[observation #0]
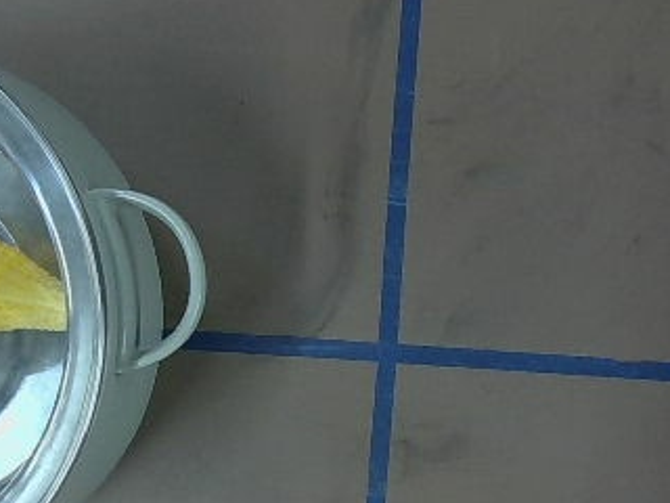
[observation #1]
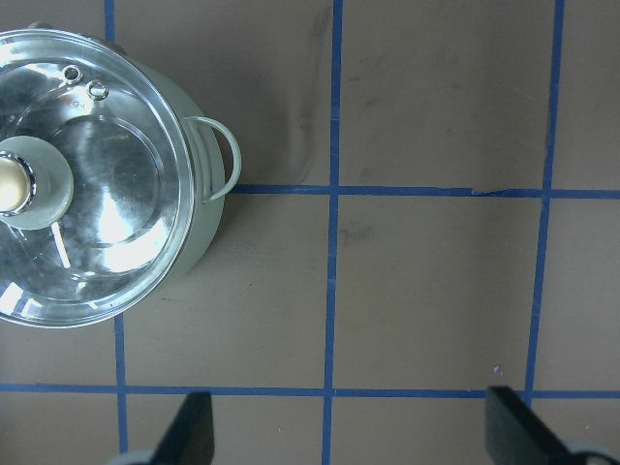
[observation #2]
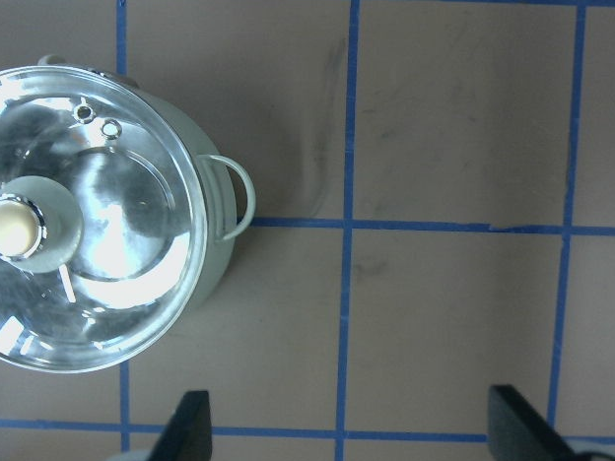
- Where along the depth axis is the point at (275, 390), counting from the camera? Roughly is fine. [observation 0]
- About 499 millimetres
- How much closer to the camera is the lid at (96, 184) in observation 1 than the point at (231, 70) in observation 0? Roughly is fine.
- 81 millimetres
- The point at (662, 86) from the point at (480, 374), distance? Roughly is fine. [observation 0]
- About 174 millimetres
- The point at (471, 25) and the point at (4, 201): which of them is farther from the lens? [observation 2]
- The point at (471, 25)
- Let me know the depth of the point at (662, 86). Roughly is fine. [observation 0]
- About 505 millimetres
